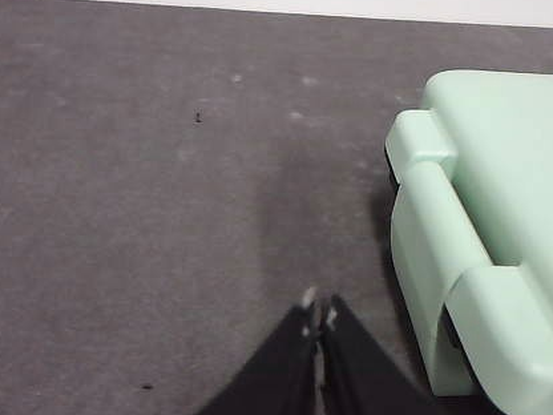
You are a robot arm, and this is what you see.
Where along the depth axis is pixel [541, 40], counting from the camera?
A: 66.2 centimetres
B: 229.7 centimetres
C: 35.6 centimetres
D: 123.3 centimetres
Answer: A
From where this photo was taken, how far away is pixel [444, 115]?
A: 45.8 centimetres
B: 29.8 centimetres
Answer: B
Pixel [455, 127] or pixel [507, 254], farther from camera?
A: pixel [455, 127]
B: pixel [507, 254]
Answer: A
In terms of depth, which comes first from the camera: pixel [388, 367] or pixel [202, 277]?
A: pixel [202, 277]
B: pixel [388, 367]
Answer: B
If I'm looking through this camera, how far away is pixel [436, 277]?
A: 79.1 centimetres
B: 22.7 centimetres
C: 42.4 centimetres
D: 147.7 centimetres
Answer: B
